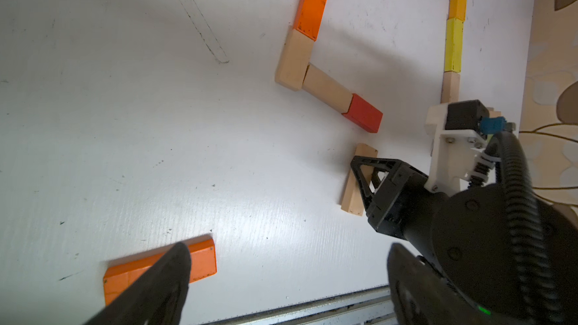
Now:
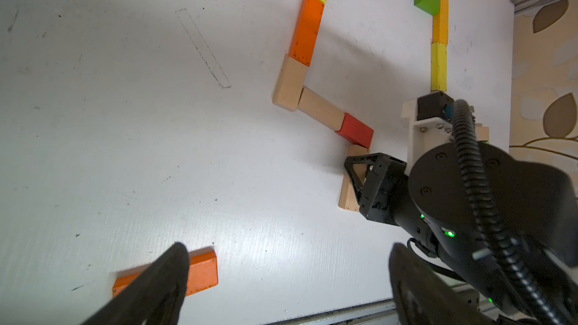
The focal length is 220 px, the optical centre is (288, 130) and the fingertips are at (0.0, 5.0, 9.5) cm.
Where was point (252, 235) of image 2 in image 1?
[252, 222]
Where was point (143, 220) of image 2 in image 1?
[134, 207]
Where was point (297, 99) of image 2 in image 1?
[302, 77]
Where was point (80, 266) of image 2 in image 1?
[67, 255]
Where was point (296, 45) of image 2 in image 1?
[301, 16]
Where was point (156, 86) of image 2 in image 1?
[143, 59]
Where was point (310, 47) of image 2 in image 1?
[316, 19]
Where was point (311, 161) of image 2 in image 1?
[315, 149]
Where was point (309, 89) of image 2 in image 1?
[314, 67]
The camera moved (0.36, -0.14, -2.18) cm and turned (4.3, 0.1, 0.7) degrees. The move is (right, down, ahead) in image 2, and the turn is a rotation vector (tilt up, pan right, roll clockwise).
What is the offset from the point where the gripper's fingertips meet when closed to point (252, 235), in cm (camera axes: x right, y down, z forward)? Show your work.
Match in image 1: (252, 222)
Lens distortion: small
Without the rotation = (252, 222) rotated by (-4.3, -0.1, -0.7) degrees = (252, 243)
Parallax in y = 243 − 235 = 8 px, too small to triangulate
Depth by eye ≈ 26.0 cm
Right of the camera ≈ -4.3 cm
Down from the camera ≈ 11.7 cm
From the fingertips = (right, down, depth) − fingertips = (-4.3, 11.7, 26.0) − (0.0, 5.0, 9.5) = (-4.3, 6.7, 16.5) cm
Between the fingers? no
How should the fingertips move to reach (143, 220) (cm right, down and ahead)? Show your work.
Match in image 1: (134, 207)
Lens distortion: small
Without the rotation = (134, 207) rotated by (-4.3, -0.1, -0.7) degrees = (130, 228)
Parallax in x = 130 − 143 = -13 px
Pixels from centre = 130 − 288 = -158 px
Depth = (focal length × move right − pixels from centre × move ahead) ÷ parallax = (220 × 0.36 − (-158) × (-2.18)) ÷ (-13) = (79.2 − 344.44) ÷ (-13) = -265.24 ÷ (-13) = 20.4 cm
Right of the camera ≈ -13.5 cm
Down from the camera ≈ 7.9 cm
From the fingertips = (right, down, depth) − fingertips = (-13.5, 7.9, 20.4) − (0.0, 5.0, 9.5) = (-13.5, 2.9, 10.9) cm
Between the fingers? no
